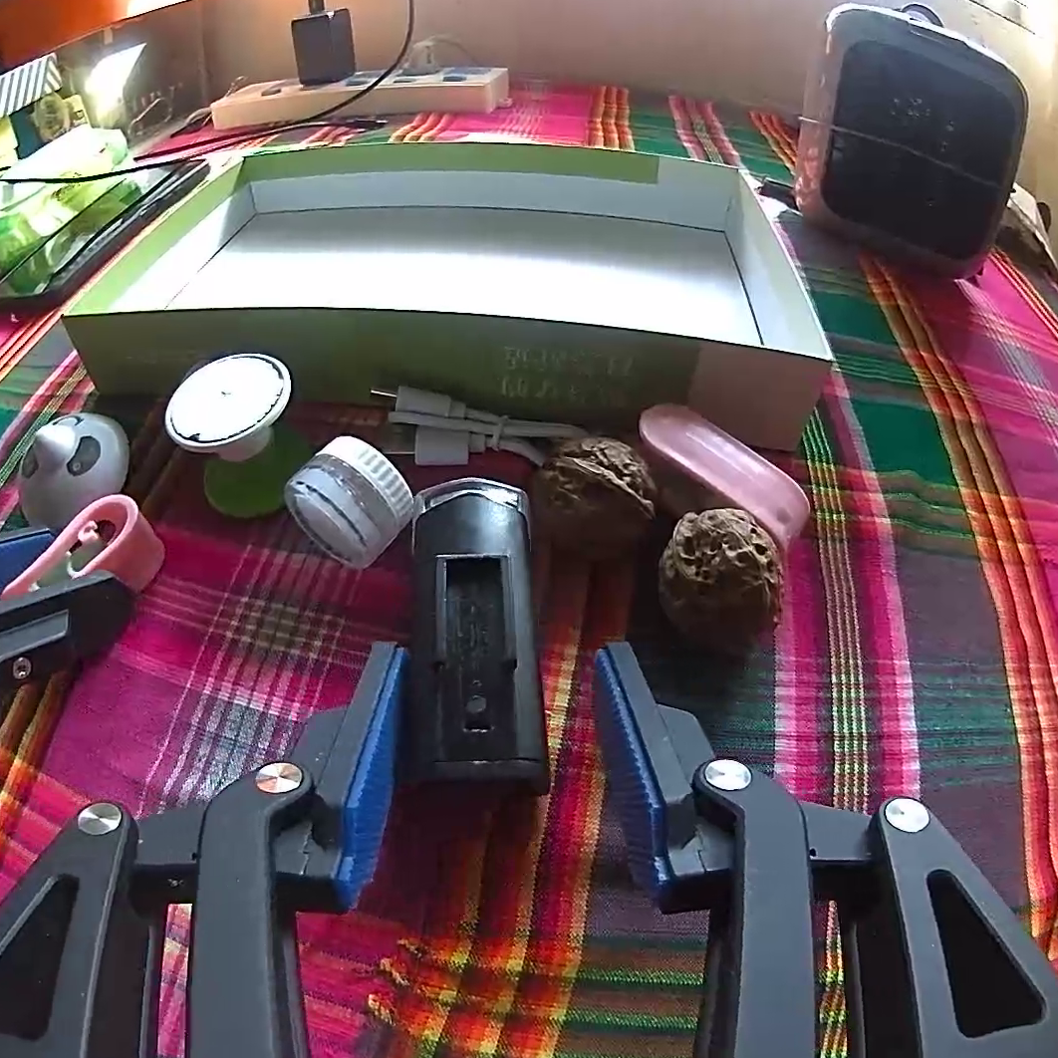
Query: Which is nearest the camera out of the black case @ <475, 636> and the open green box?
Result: The black case.
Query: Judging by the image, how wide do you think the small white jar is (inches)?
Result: Roughly 1.0 inches.
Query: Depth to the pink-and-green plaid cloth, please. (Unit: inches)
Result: Roughly 6.6 inches.
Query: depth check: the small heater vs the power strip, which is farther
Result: The power strip.
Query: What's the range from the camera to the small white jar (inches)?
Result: Roughly 5.2 inches.
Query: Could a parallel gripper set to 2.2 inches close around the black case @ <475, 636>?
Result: Yes.
